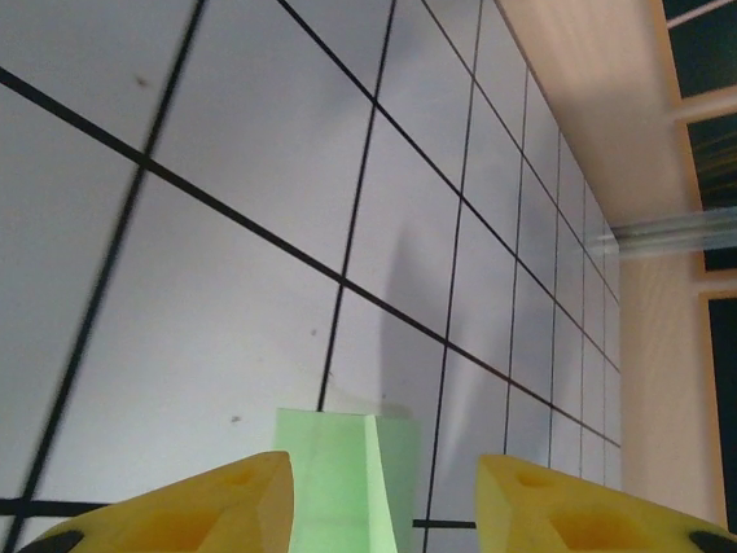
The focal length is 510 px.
**Question:** I'm trying to tell which is farther from the camera, the spot at pixel column 483, row 210 or the spot at pixel column 439, row 286.
**Answer:** The spot at pixel column 483, row 210 sits farther back.

**Question:** how far is it the spot at pixel column 202, row 306 to the spot at pixel column 560, row 298
In inches, please.
**Answer:** It comes to 16.0 inches.

**Question:** As seen in the photo, which lies farther from the camera: the spot at pixel column 202, row 306 or the spot at pixel column 593, row 162?
**Answer:** The spot at pixel column 593, row 162 is farther.

**Question:** the depth at the spot at pixel column 610, row 341? In inches, please.
**Answer:** The spot at pixel column 610, row 341 sits about 26.1 inches away.

